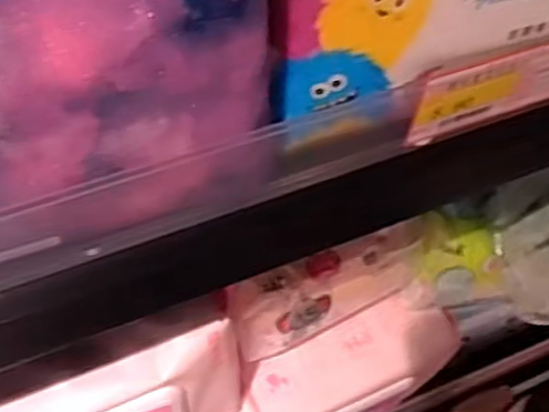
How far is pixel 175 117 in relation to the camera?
244 mm

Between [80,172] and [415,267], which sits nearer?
[80,172]

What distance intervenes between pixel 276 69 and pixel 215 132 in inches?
1.63

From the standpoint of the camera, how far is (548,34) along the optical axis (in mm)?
300

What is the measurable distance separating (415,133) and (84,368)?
19.5 centimetres

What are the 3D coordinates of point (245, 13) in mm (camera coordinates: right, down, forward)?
(-8, -55, 232)

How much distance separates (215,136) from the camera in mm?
259

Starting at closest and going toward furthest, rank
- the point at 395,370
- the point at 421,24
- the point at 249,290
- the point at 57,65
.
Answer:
the point at 57,65, the point at 421,24, the point at 249,290, the point at 395,370

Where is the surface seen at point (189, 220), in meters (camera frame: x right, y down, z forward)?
(-0.031, 0.006, 0.292)

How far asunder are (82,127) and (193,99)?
3.5cm

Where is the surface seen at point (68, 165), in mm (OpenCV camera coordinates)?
(-61, -12, 234)

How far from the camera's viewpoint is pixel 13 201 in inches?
9.38

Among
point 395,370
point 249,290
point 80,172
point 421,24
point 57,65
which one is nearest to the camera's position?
point 57,65

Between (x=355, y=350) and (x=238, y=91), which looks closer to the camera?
(x=238, y=91)

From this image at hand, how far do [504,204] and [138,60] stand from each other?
300 mm

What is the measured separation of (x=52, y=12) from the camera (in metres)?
0.21

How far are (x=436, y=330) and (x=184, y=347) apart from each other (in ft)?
0.63

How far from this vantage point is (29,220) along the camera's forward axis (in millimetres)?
251

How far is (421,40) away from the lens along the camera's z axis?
27.8 cm

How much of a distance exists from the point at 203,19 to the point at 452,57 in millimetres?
106

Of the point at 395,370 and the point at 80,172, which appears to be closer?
the point at 80,172

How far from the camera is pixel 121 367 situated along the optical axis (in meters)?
0.38

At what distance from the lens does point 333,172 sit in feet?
1.02
